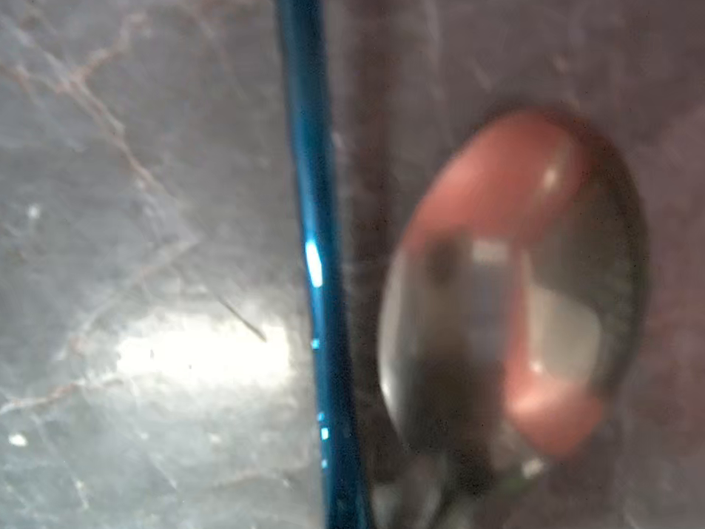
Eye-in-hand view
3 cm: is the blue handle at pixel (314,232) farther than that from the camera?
yes
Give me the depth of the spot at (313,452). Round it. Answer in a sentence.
I'd estimate 9 cm.
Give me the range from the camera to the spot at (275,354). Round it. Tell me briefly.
Somewhere near 8 cm.
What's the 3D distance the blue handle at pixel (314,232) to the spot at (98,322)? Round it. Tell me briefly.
Just about 4 cm.
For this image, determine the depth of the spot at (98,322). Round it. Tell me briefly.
9 cm.
